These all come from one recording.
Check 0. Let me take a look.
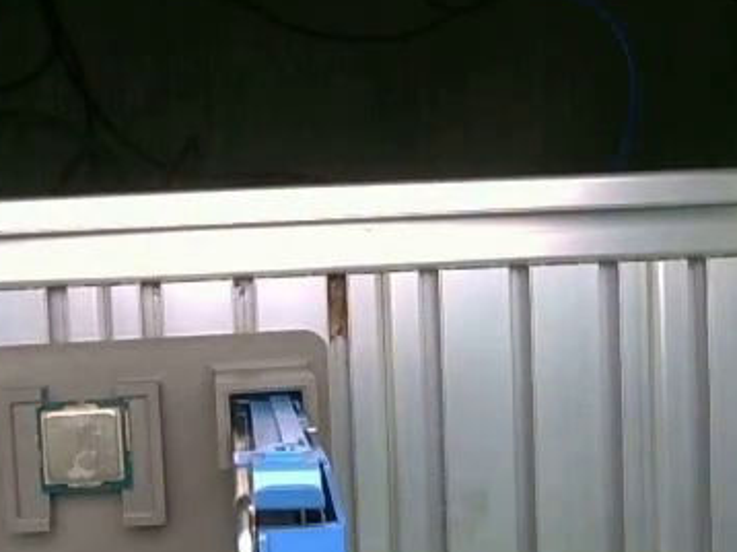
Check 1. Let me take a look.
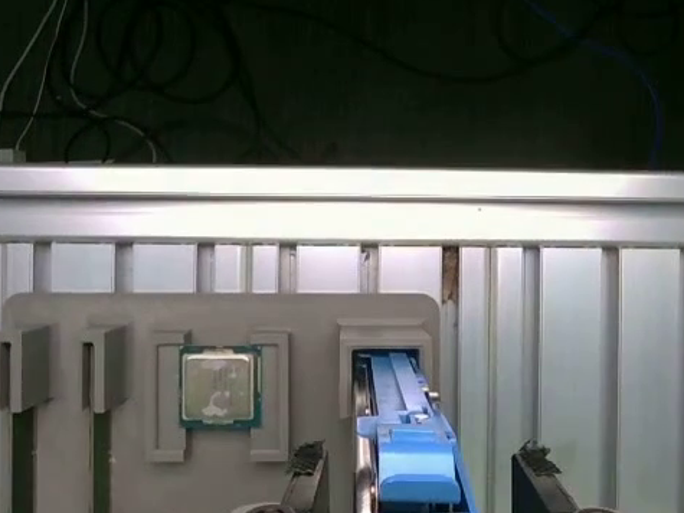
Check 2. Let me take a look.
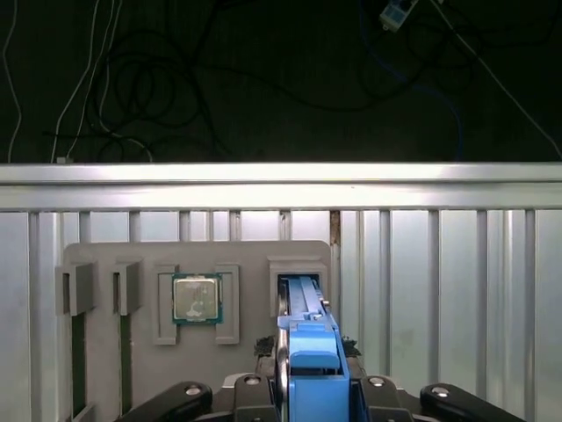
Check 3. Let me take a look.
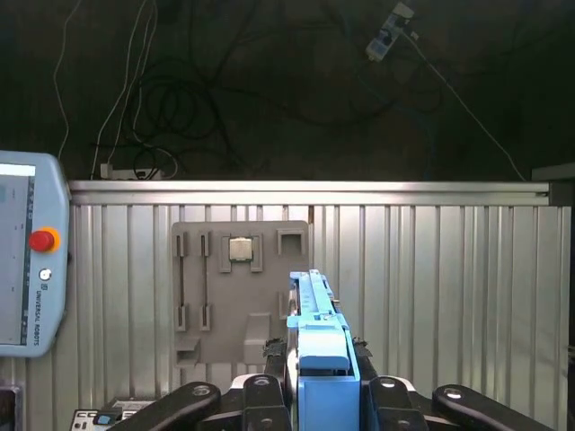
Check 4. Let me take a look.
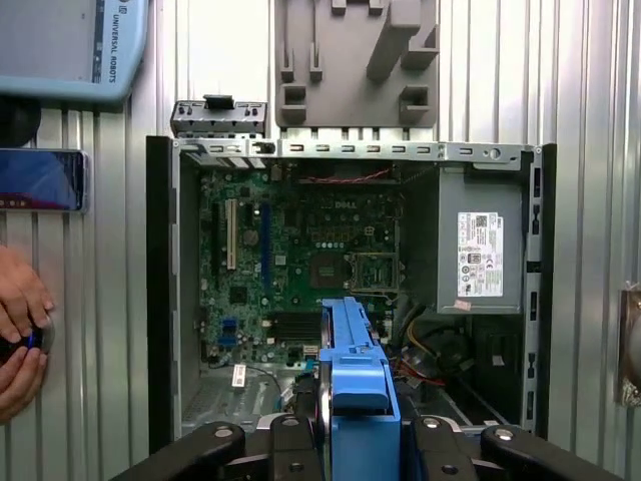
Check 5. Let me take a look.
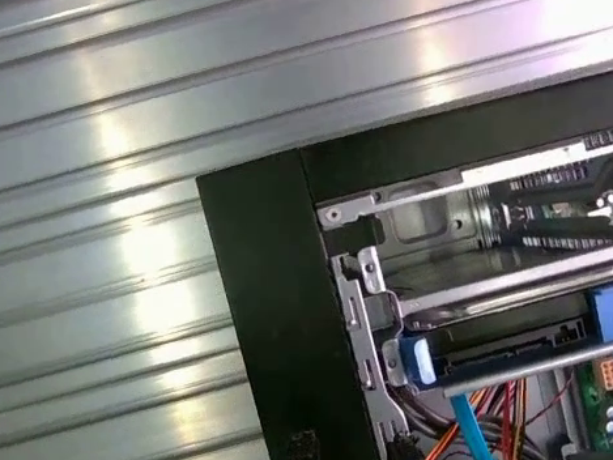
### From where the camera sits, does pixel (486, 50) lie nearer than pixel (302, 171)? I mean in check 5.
No.

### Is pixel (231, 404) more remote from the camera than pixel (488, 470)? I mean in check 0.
No.

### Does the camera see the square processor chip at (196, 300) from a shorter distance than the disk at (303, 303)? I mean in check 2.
No.

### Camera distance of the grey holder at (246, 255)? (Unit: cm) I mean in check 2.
Approx. 26.7 cm.

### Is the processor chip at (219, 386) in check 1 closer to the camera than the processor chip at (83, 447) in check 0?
Yes.

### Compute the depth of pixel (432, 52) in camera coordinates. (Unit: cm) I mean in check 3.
Approx. 138.2 cm.

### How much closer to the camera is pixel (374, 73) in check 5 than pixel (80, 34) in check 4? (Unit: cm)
12.1 cm.

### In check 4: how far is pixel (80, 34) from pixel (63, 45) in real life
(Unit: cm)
Approx. 2.4 cm.

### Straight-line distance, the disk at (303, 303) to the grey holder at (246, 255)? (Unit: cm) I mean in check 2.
Approx. 10.4 cm.

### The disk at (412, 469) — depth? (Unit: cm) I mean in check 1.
Approx. 11.8 cm.

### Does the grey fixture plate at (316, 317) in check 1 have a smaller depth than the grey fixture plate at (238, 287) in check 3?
Yes.

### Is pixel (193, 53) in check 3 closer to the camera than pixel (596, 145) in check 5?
No.

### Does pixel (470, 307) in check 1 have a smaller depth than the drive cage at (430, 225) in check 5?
Yes.

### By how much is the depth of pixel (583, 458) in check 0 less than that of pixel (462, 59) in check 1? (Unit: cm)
72.7 cm.

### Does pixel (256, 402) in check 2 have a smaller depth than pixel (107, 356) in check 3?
Yes.

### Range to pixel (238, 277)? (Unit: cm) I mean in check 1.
Approx. 27.9 cm.

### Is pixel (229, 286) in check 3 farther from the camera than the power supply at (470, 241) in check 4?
Yes.

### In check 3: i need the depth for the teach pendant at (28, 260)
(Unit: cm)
Approx. 50.6 cm.

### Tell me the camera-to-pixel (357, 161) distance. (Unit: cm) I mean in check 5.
Approx. 17.0 cm.

